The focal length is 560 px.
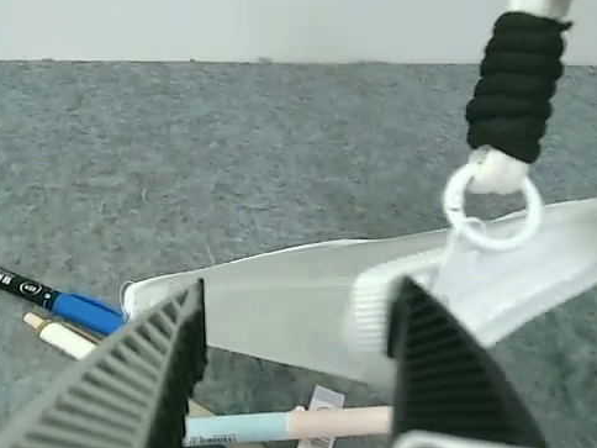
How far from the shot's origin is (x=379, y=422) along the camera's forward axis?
29.0 centimetres

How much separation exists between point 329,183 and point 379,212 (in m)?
0.044

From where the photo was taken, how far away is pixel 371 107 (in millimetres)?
509

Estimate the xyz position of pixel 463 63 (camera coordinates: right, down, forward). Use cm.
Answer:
(17.7, -17.2, 60.6)

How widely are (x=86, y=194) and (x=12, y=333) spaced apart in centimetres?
10.8

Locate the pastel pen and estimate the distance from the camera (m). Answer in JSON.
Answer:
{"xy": [281, 425], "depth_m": 0.278}

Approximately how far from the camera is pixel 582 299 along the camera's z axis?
0.402m

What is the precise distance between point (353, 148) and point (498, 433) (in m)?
0.390

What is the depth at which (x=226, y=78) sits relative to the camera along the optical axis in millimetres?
489

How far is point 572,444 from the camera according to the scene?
322mm

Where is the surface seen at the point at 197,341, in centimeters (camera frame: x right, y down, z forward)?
(-2.1, 2.5, 11.8)

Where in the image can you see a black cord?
(516, 79)

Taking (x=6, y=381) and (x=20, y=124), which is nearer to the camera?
(x=6, y=381)

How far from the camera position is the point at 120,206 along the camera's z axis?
14.40 inches

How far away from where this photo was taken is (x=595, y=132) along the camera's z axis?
56.0 centimetres

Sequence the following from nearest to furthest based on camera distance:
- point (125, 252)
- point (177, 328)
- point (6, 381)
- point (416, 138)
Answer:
point (177, 328), point (6, 381), point (125, 252), point (416, 138)

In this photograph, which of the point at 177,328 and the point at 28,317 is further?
the point at 28,317

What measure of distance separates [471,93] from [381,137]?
14.5cm

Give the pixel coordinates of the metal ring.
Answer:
[491, 204]

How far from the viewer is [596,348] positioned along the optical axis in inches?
14.72
